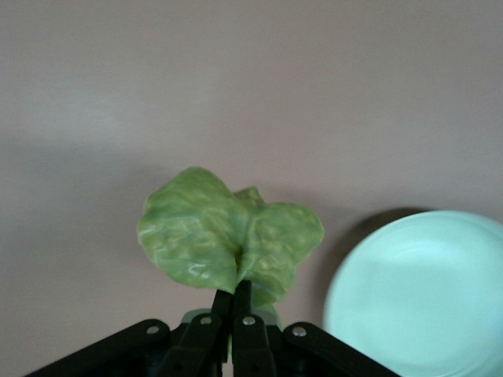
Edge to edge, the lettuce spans 0.082m.
